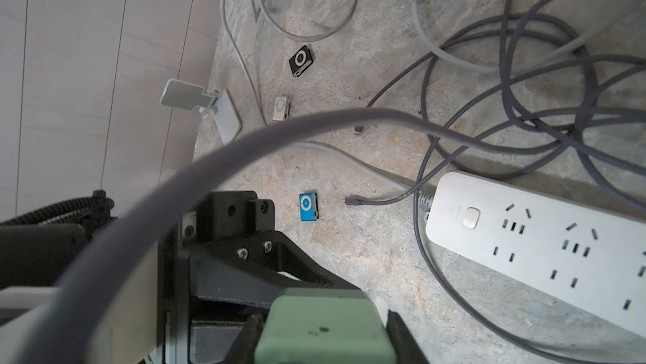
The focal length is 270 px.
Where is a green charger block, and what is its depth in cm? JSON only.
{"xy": [324, 330], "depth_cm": 8.1}
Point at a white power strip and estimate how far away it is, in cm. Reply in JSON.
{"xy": [632, 270], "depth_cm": 19.5}
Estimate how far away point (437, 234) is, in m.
0.282
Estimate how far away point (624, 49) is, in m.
0.222
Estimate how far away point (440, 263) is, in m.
0.307
